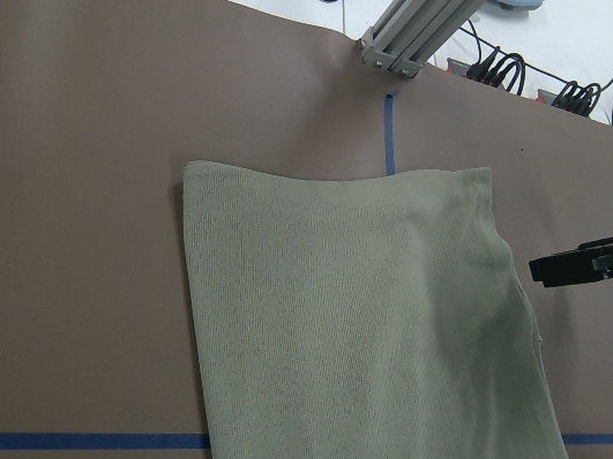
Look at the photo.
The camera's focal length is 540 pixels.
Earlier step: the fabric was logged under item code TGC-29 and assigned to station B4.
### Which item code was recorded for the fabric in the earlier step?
The recorded item code was TGC-29.

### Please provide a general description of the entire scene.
A piece of greyish-green cloth is spread across a brown surface marked with blue lines. A grooved metal profile and several black cables appear near the top, beside a white area. A black object, apparently part of a gripper, extends into view from the right edge.

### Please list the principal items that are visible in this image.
Green fabric, brown surface, blue tape, metal profile, black cables, black gripper part

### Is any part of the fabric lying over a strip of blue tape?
Yes, the fabric covers part of a blue strip.

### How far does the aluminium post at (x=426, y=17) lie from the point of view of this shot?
50.9 cm

